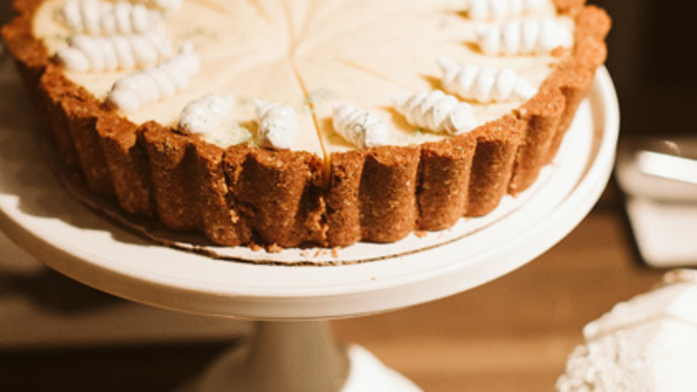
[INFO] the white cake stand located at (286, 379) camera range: 90.3 centimeters
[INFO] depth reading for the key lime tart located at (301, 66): 84.9 centimeters
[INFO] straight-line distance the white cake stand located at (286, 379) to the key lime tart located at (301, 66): 15.6 centimeters
